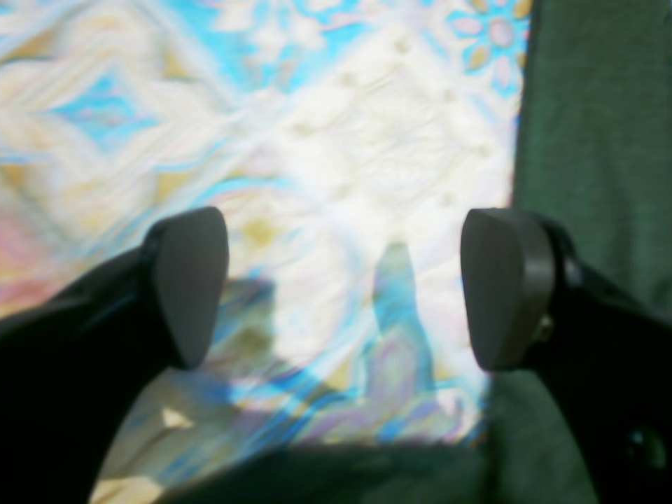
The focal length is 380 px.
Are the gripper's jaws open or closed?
open
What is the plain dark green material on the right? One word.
fabric
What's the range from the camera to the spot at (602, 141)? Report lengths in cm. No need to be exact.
Approx. 21 centimetres.
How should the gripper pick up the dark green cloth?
Pinch a fold or edge of the fabric gently and lift it slowly.
